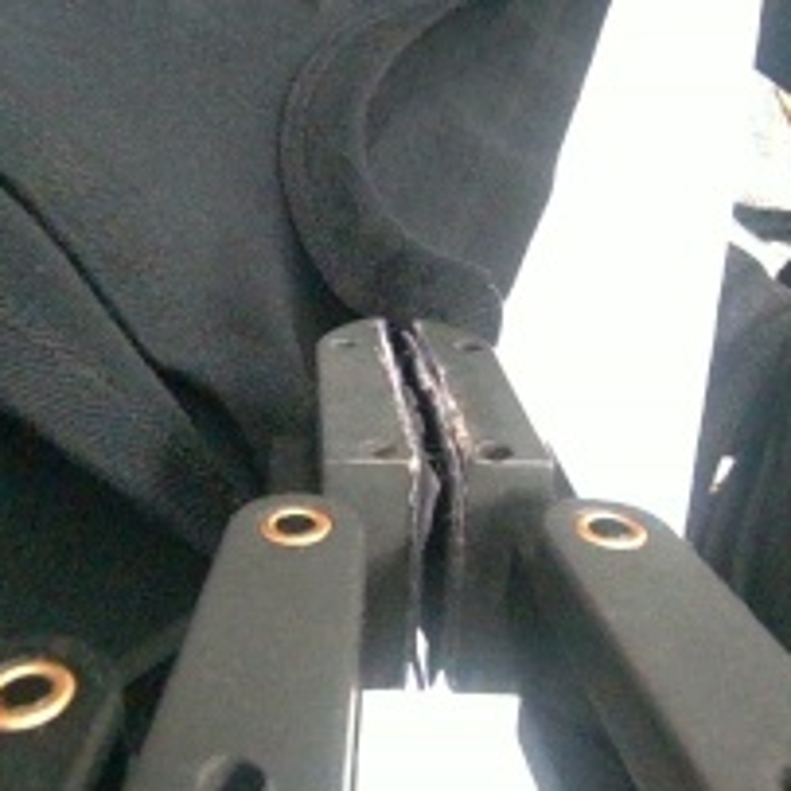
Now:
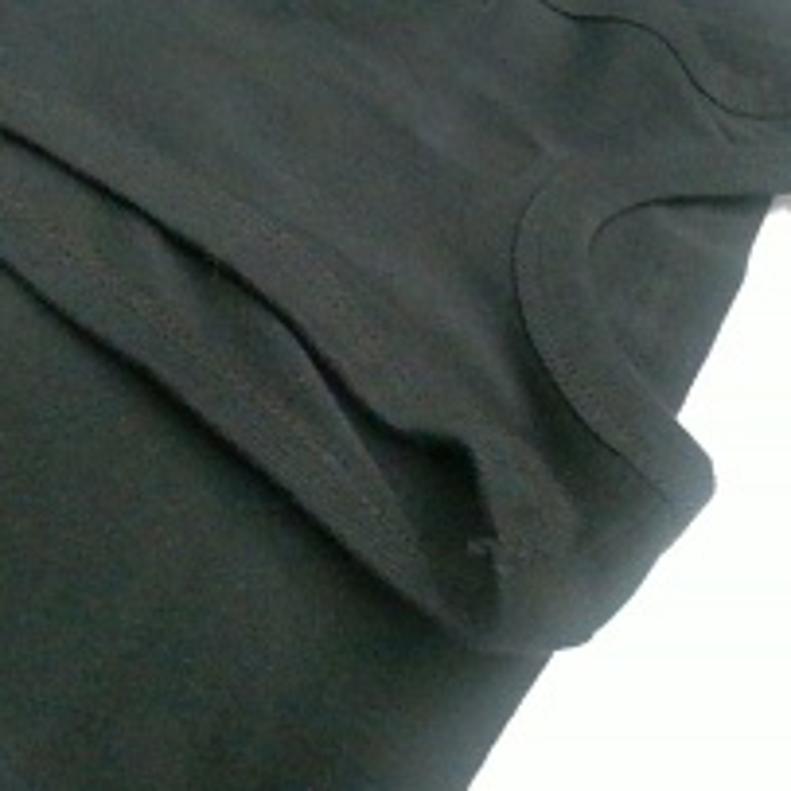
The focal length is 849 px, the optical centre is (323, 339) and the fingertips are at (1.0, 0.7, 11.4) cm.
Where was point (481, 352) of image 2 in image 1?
[251, 258]
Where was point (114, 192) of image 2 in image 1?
out of view
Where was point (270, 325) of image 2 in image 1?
out of view
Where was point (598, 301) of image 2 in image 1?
[394, 214]
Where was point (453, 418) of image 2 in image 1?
[220, 344]
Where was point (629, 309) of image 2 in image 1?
[434, 236]
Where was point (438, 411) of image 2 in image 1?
[202, 334]
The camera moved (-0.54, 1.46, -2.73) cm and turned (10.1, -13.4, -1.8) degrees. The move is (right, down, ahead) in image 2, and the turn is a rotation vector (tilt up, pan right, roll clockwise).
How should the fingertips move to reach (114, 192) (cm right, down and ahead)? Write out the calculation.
Match in image 1: out of view, so can't triangulate
Depth ≈ 18.3 cm
Right of the camera = (x - centre x) × depth / focal length = (114 - 323) × 18.3 / 849 = -4.5 cm
Down from the camera = (y - centre y) × depth / focal length = (192 - 339) × 18.3 / 849 = -3.2 cm
Offset = (right, down, depth) - fingertips = (-4.5, -3.2, 18.3) - (1.0, 0.7, 11.4) = (-5.5, -3.9, 6.9) cm
Between the fingers? no
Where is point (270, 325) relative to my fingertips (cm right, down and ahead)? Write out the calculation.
Match in image 1: out of view, so can't triangulate
Depth ≈ 16.7 cm
Right of the camera = (x - centre x) × depth / focal length = (270 - 323) × 16.7 / 849 = -1.0 cm
Down from the camera = (y - centre y) × depth / focal length = (325 - 339) × 16.7 / 849 = -0.3 cm
Offset = (right, down, depth) - fingertips = (-1.0, -0.3, 16.7) - (1.0, 0.7, 11.4) = (-2.0, -1.0, 5.3) cm
Between the fingers? no
